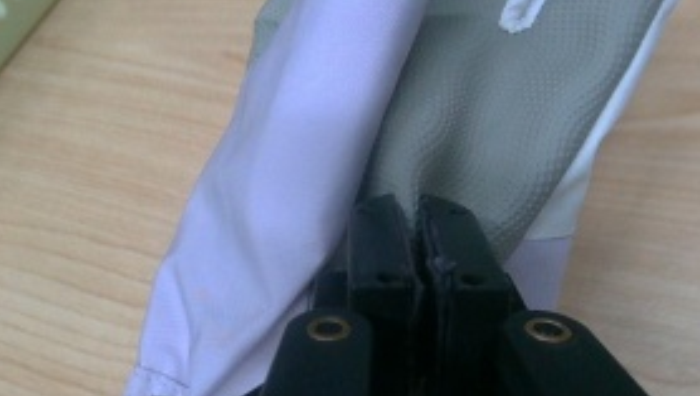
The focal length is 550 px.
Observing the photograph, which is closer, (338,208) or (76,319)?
(338,208)

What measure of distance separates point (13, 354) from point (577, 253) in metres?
0.19

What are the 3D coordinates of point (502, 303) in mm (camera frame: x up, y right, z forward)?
(-14, 19, 69)

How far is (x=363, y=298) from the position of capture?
2.79 inches

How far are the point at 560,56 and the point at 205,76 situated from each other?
0.18 metres

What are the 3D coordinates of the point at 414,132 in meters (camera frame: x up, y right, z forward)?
(0.011, 0.011, 0.094)

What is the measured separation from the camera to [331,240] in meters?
0.09

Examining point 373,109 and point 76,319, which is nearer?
point 373,109

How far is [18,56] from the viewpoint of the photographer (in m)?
0.28

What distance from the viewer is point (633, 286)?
0.495 ft

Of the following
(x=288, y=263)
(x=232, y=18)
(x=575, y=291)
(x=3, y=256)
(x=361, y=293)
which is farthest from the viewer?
(x=232, y=18)

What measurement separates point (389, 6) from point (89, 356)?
0.15 m

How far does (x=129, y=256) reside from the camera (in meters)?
0.20

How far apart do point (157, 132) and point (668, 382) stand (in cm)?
20.0

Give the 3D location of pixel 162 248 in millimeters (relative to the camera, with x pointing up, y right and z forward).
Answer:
(-18, -67, 195)

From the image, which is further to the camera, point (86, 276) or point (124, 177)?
point (124, 177)

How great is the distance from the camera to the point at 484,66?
0.327 feet

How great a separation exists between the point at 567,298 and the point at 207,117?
0.504 ft

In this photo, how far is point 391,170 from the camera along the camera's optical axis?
0.09 meters

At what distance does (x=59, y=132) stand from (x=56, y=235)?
2.23 inches

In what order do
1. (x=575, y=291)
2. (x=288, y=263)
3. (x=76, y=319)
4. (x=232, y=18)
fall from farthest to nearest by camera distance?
1. (x=232, y=18)
2. (x=76, y=319)
3. (x=575, y=291)
4. (x=288, y=263)

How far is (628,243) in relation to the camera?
6.23 inches

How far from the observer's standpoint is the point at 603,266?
156mm
